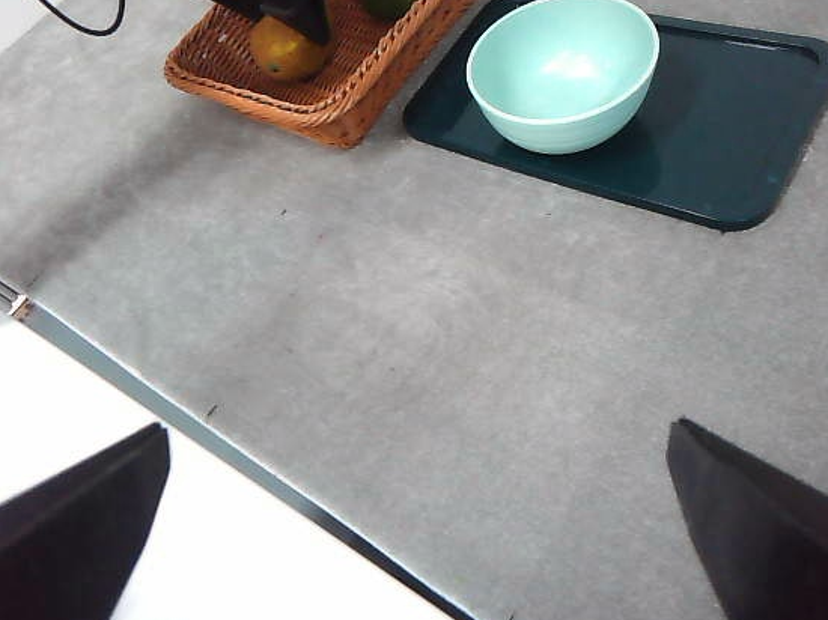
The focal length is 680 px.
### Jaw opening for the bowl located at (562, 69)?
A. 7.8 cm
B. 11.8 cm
B.

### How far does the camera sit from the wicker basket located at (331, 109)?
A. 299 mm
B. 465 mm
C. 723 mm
B.

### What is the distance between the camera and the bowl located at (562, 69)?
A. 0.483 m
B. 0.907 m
A.

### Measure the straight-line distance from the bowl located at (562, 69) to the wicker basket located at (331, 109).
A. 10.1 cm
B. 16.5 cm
B.

